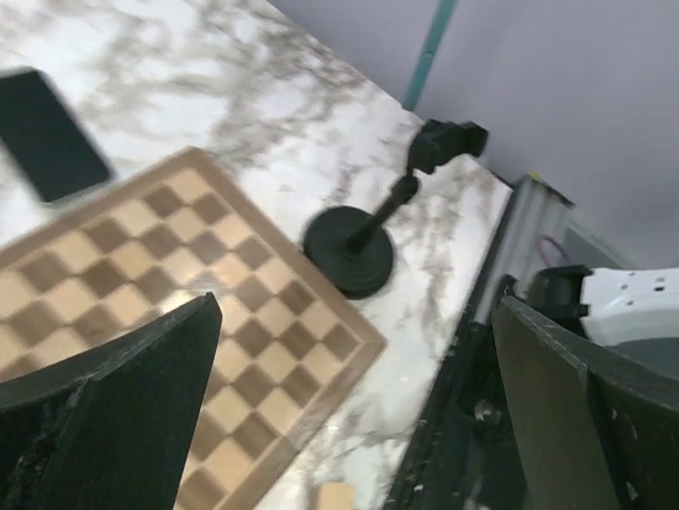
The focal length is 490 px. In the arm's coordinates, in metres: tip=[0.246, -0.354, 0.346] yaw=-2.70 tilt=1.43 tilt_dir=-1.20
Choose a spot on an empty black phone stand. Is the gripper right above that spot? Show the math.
Empty black phone stand: pixel (354, 248)
Spot straight below the gripper: (208, 447)
Offset right in the picture ≈ 0.120 m
Offset up in the picture ≈ 0.210 m
Picture right, in the arm's axes = (cos(yaw), sin(yaw)) = (cos(-2.70), sin(-2.70)) = (-0.904, -0.427)
Picture up, in the arm's axes = (-sin(yaw), cos(yaw)) = (0.427, -0.904)
Move = offset right × picture right + offset up × picture up = 0.120 × (-0.904, -0.427) + 0.210 × (0.427, -0.904) = (-0.019, -0.241) m
Goal = tip + move = (0.246, -0.354) + (-0.019, -0.241) = (0.227, -0.595) m
Distance to move = √((-0.019)² + (-0.241)²) = 0.242 m
Lined up (within 0.02 m)? 0.242 ≥ 0.02, so no
